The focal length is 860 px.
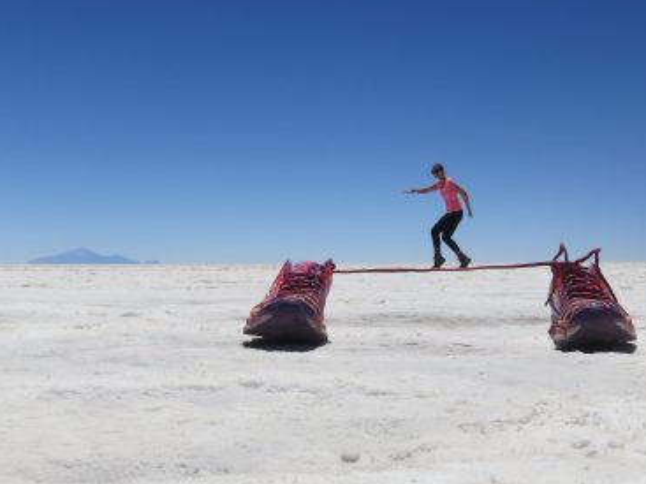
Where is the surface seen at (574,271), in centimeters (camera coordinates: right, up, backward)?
(163, -19, -543)

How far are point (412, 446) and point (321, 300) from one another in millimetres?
2459

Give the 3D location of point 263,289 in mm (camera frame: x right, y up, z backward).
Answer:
(-640, -525, -9505)

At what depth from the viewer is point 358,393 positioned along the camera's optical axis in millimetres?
3650

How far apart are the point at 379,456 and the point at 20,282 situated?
9.37 m

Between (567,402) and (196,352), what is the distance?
6.60ft

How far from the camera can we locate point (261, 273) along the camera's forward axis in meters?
14.1

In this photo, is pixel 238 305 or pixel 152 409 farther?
pixel 238 305

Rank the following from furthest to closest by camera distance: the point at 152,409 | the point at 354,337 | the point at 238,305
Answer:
the point at 238,305
the point at 354,337
the point at 152,409

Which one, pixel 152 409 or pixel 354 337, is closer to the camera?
pixel 152 409

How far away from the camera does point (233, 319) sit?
6.10 meters

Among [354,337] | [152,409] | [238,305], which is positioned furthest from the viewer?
[238,305]

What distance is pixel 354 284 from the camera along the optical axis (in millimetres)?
9394

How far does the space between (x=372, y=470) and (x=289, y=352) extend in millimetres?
1993

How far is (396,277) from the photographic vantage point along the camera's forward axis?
425 inches

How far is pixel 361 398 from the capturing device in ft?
11.7

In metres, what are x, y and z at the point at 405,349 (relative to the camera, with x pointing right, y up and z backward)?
(0.47, -0.60, -4.78)

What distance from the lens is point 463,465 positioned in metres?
2.67

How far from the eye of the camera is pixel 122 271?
14.8 metres

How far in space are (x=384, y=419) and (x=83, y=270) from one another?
12.9 metres

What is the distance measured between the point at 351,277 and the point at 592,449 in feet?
26.1

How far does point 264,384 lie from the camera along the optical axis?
3814 millimetres
